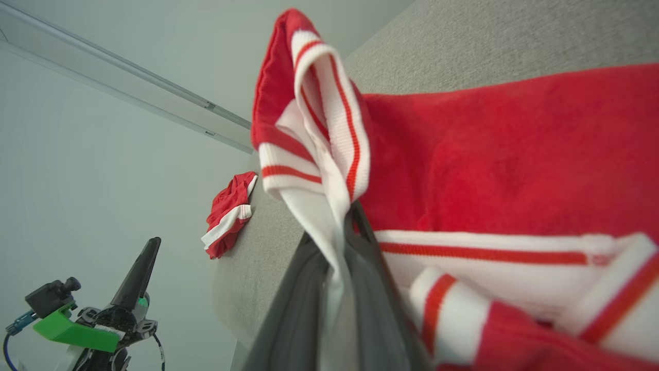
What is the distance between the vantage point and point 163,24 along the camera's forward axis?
66.5cm

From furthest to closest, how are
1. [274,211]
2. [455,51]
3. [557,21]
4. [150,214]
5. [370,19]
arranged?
[150,214] > [370,19] > [274,211] > [455,51] > [557,21]

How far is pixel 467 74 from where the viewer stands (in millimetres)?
181

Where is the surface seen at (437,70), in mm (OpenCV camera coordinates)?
(89, -92, 206)

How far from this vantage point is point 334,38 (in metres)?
0.635

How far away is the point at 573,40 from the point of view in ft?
0.433

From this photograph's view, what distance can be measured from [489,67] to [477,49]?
2.5 cm

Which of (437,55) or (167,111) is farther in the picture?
(167,111)

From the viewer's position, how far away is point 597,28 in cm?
12.4

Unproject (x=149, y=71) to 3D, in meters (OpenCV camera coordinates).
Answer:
(-0.598, -0.373, 0.825)

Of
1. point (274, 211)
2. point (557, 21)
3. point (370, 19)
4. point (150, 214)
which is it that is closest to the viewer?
point (557, 21)

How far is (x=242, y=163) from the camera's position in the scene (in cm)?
102.0

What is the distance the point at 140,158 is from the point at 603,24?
1081 millimetres

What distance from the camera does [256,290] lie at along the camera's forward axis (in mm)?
351

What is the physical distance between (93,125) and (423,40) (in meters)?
1.032

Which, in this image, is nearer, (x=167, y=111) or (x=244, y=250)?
(x=244, y=250)

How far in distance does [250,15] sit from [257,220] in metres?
0.509

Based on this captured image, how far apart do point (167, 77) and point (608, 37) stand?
1.047 metres

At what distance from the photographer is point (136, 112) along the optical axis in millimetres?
879

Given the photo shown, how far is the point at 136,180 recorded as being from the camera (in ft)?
2.763

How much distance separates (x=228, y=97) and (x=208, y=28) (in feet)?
0.873

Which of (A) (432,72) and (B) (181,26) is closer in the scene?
(A) (432,72)

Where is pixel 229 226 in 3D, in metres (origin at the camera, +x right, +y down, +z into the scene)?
(-0.182, 0.080, 0.464)
